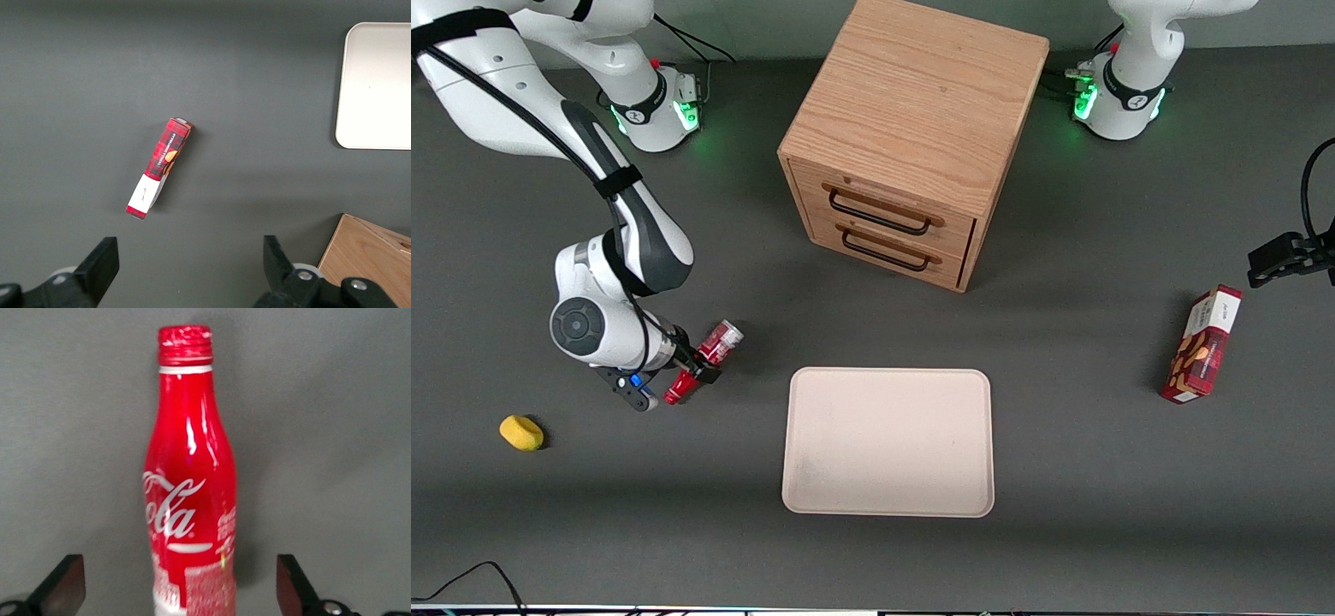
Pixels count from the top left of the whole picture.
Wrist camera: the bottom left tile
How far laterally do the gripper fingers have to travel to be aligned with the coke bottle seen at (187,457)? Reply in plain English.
I'd say 5 millimetres to the right.
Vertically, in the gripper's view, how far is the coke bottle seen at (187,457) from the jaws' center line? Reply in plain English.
Go 49 millimetres up.
